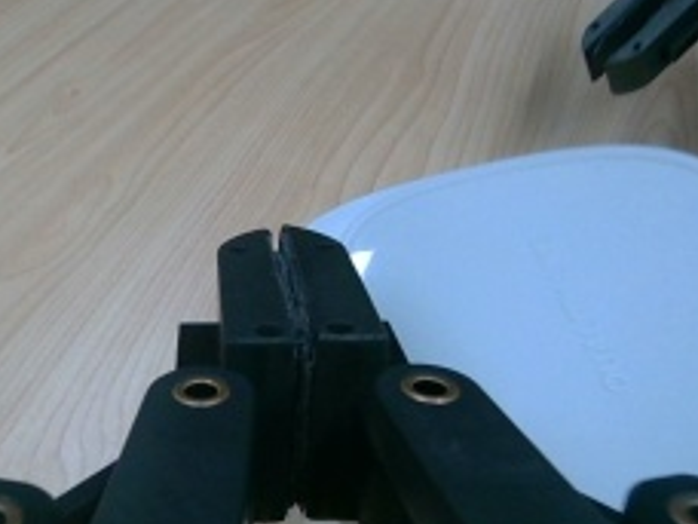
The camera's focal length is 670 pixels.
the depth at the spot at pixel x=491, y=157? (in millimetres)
345 millimetres
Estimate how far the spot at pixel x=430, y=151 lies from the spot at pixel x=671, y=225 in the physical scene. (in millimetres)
198 millimetres
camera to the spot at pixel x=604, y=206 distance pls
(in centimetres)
16.1 centimetres
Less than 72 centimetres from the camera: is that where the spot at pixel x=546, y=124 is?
yep
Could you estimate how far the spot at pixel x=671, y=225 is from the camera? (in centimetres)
15.5 centimetres
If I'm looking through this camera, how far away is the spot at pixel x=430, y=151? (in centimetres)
34.5 centimetres
